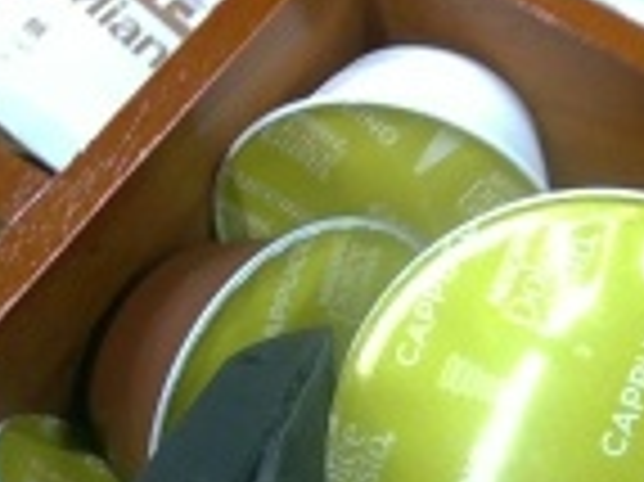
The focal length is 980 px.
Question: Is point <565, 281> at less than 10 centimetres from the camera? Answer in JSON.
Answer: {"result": true}

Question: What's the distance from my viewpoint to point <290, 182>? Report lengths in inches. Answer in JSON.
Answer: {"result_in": 5.6}

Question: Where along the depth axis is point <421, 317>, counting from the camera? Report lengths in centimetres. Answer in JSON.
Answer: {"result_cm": 8.7}

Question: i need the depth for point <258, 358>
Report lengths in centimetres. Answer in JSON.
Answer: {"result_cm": 9.4}

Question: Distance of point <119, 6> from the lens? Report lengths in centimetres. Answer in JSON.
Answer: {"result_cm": 15.4}

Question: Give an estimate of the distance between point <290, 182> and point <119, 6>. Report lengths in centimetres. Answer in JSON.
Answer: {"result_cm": 3.8}

